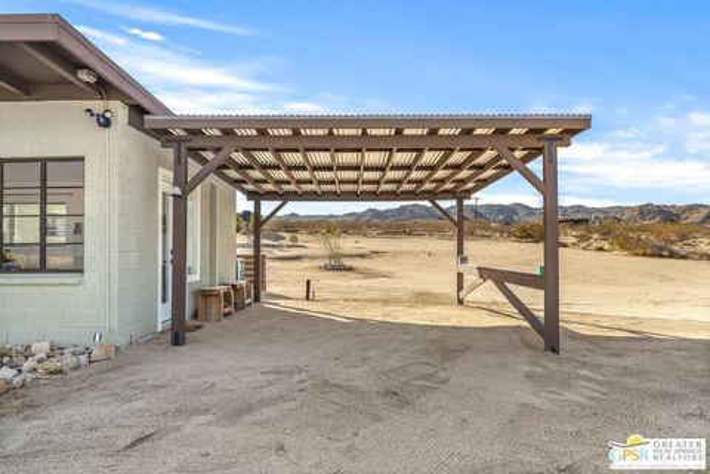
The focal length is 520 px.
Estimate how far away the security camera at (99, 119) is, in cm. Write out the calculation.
Edges: (84, 113), (113, 113)
Real size ≈ 36.4 cm
Apparent size = 113 - 84 = 29 px
Distance = focal length * real size / apparent size = 520 * 36.4 / 29 = 652.7 cm
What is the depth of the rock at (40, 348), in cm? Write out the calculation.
Edges: (30, 348), (51, 346)
Real size ≈ 25.6 cm
Apparent size = sqrt((51 - 30)^2 + (348 - 346)^2) = 21 px
Distance = focal length * real size / apparent size = 520 * 25.6 / 21 = 633.9 cm
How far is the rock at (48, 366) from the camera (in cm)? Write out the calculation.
Edges: (37, 369), (62, 367)
Real size ≈ 27.5 cm
Apparent size = sqrt((62 - 37)^2 + (369 - 367)^2) = 25 px
Distance = focal length * real size / apparent size = 520 * 27.5 / 25 = 572.0 cm
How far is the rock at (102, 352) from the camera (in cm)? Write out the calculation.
Edges: (90, 354), (116, 349)
Real size ≈ 31.5 cm
Apparent size = sqrt((116 - 90)^2 + (354 - 349)^2) = 26 px
Distance = focal length * real size / apparent size = 520 * 31.5 / 26 = 630.0 cm
